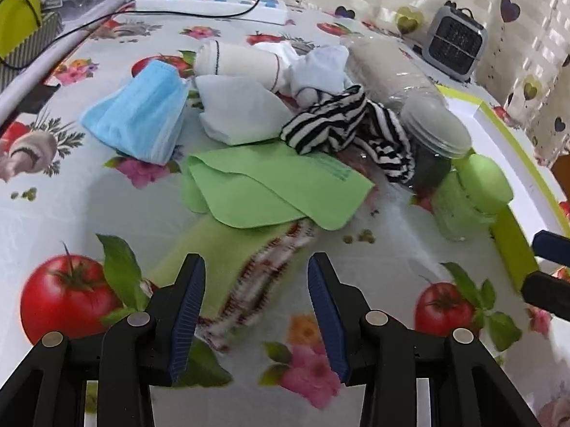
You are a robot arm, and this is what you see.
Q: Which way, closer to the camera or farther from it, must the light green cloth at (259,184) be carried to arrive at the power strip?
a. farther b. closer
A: a. farther
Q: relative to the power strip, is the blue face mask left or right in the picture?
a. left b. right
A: a. left
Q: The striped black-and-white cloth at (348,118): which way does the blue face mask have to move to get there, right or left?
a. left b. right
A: b. right
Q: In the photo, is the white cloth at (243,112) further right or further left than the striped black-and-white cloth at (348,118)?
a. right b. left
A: b. left
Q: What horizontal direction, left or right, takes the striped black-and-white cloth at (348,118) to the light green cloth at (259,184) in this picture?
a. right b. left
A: b. left
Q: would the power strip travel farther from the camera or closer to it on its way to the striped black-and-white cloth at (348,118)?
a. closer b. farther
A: a. closer
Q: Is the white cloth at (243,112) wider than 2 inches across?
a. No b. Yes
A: b. Yes
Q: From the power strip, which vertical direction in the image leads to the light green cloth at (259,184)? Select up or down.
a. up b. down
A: b. down
